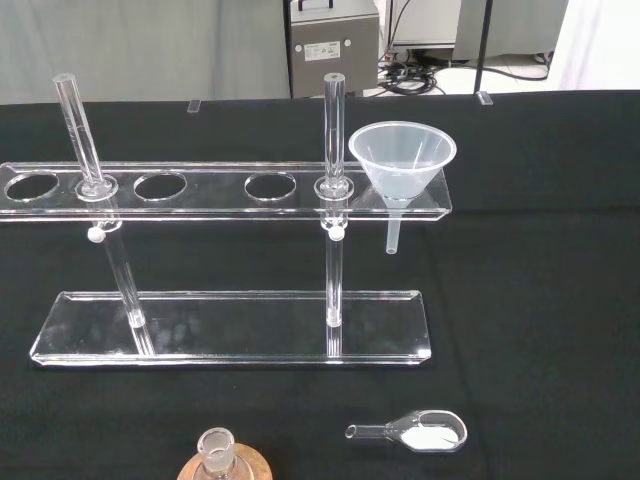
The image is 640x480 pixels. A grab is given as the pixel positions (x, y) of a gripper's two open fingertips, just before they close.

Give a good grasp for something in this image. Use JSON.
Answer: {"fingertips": [[419, 408], [427, 462]]}

